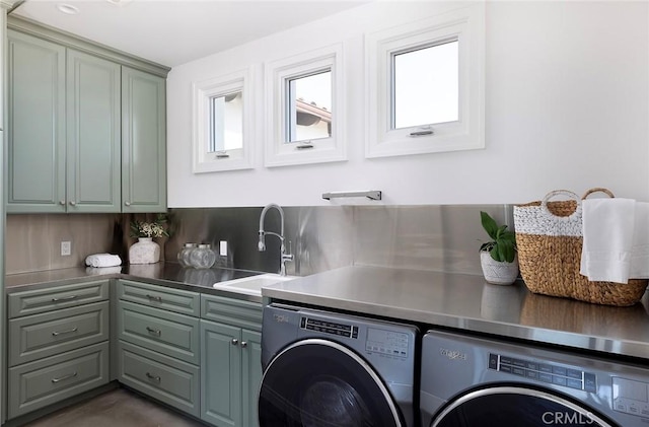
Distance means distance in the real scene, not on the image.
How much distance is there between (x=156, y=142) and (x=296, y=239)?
159cm

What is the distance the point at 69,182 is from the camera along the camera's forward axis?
260cm

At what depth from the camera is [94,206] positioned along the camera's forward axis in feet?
9.01

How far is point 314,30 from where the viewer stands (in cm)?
239

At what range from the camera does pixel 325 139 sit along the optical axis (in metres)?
2.37

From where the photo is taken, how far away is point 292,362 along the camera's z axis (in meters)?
1.47

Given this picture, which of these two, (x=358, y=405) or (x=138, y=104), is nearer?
(x=358, y=405)

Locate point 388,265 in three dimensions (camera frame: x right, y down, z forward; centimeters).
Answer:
(37, 30, 215)

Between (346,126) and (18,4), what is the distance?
202 centimetres

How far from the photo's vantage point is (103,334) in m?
2.57

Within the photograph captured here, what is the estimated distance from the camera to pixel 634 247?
1.22 metres

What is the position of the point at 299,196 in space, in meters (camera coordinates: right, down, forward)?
(-0.16, -0.11, 2.46)

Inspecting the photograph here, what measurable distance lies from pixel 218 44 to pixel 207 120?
589mm

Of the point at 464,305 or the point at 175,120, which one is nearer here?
the point at 464,305

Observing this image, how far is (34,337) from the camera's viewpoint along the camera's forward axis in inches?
88.6

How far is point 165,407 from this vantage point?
2416 mm

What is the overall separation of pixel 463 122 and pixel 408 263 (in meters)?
0.81

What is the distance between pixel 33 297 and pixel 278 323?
1.73 meters

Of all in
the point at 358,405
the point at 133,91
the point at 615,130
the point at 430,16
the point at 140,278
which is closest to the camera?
the point at 358,405

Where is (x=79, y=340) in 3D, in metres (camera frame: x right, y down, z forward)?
(-1.62, 0.84, 2.45)

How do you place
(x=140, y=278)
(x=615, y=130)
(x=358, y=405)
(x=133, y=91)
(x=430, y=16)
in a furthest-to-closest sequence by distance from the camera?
(x=133, y=91)
(x=140, y=278)
(x=430, y=16)
(x=615, y=130)
(x=358, y=405)

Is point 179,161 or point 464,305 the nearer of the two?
point 464,305

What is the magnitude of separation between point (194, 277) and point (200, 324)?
0.39 metres
